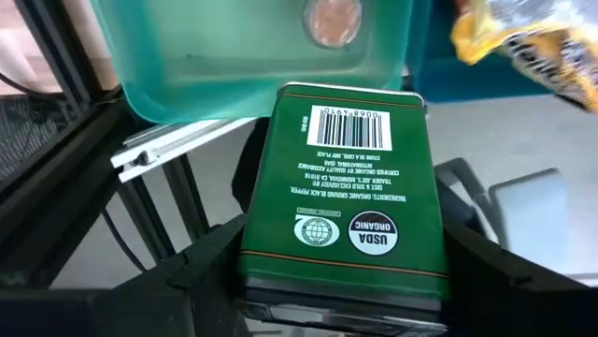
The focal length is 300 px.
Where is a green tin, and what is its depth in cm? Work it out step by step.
Location: (345, 202)
Endpoints: (251, 201), (441, 218)
Size in the image = sqrt((441 - 251)^2 + (218 - 201)^2) = 191 px
True size ≈ 5.4 cm
Depth = focal length * true size / size in the image = 300 * 5.4 / 191 = 8.5 cm
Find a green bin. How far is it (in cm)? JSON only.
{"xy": [252, 84], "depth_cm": 25.0}
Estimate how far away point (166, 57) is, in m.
0.25
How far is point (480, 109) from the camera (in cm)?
29.5
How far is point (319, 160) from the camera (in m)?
0.10
